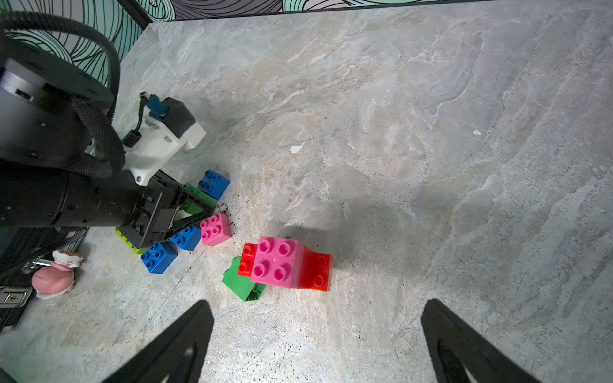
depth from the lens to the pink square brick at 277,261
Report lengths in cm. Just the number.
16.0
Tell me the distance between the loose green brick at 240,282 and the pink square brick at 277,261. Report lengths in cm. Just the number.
11.1
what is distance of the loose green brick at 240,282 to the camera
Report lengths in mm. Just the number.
244
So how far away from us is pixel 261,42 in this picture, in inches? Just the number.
18.4
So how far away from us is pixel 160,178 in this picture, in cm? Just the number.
24.4
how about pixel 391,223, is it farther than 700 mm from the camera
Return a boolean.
False
